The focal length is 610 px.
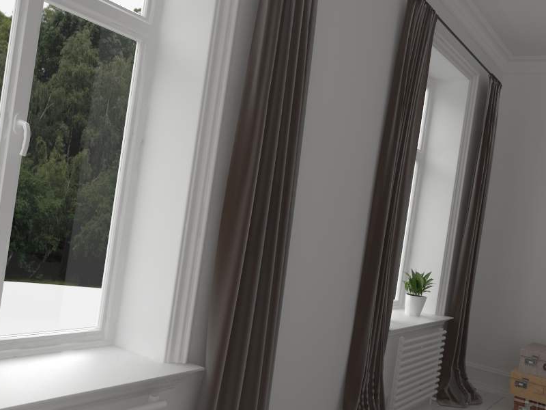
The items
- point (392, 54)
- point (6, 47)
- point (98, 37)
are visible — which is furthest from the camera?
point (392, 54)

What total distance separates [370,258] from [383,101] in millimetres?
928

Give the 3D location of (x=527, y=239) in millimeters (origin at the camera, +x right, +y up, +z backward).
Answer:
(2264, -307, -5366)

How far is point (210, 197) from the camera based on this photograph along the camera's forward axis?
92.7 inches

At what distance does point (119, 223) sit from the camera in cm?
245

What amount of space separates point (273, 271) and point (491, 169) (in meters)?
3.76

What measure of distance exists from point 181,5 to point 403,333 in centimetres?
280

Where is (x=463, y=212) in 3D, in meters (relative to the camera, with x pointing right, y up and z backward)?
(1.60, -0.07, -5.11)

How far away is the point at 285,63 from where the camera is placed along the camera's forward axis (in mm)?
2433

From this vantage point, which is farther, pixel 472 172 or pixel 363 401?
pixel 472 172

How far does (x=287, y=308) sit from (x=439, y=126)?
274 cm

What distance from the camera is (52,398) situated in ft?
5.75

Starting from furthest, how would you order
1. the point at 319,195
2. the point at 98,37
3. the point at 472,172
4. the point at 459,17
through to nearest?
the point at 472,172, the point at 459,17, the point at 319,195, the point at 98,37

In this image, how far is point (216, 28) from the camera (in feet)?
7.65

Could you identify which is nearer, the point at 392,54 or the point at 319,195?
the point at 319,195

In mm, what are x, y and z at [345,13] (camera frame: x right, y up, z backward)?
(368, 969, -3087)

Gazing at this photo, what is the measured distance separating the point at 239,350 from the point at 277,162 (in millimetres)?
773

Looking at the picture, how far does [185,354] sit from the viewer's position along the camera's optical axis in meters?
2.34

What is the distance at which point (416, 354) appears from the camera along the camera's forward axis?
4564 mm

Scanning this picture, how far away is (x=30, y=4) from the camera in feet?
6.60

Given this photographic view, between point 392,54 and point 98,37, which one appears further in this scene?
point 392,54

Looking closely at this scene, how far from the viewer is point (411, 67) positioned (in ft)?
11.9

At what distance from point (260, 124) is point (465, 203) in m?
3.25
